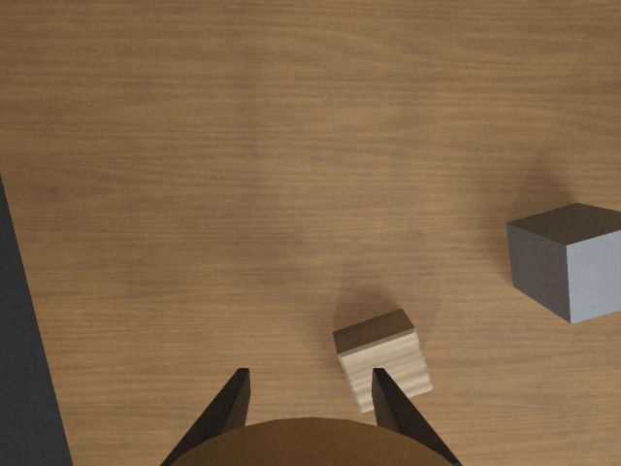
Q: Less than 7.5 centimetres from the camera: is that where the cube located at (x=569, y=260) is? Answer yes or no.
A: No
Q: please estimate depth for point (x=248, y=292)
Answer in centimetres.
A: It's 15.9 centimetres away.
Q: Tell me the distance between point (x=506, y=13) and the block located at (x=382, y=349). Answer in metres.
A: I'd say 0.155 metres.
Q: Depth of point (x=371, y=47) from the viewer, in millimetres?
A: The depth is 132 millimetres.
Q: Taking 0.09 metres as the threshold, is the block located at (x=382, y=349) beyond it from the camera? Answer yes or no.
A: Yes
